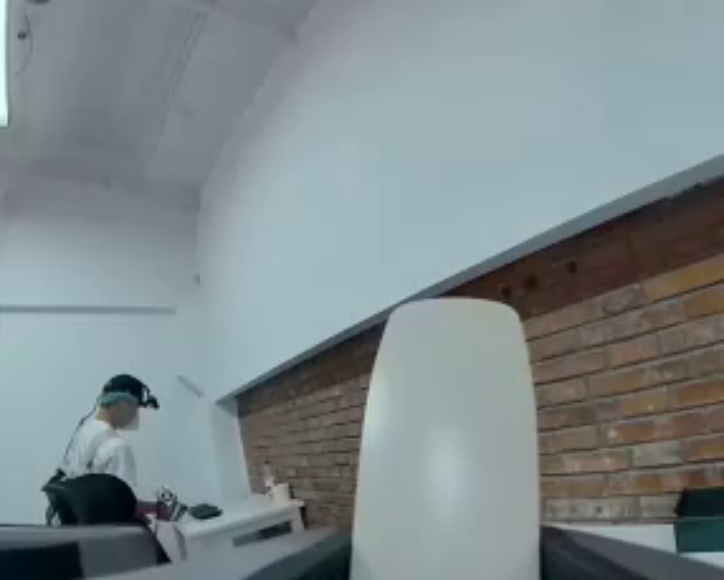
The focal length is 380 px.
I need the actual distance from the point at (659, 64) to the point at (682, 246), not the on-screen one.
roughly 37.4 centimeters

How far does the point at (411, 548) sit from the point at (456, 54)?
roughly 120.3 centimeters

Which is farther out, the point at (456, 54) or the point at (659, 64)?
the point at (456, 54)

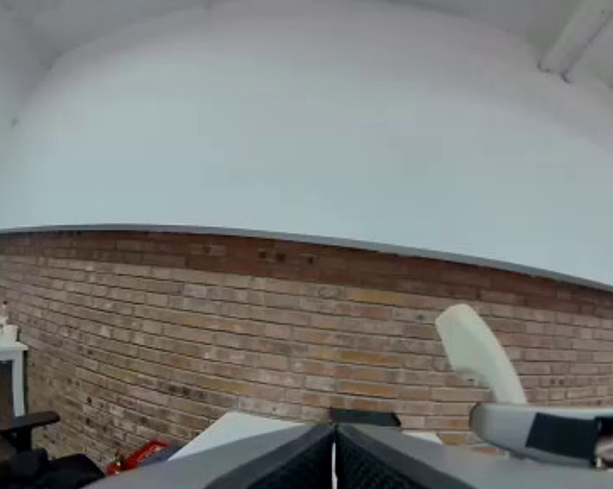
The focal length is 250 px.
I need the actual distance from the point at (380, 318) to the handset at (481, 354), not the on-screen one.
roughly 81.3 centimeters

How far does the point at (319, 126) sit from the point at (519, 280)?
roughly 107.5 centimeters

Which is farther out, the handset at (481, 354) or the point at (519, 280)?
the point at (519, 280)

